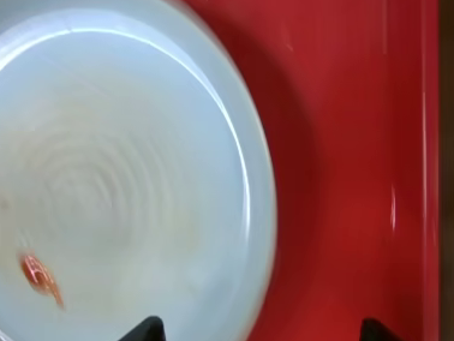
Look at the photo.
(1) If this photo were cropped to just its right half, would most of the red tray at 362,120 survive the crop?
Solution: Yes
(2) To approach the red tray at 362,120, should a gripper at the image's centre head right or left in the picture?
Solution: Right
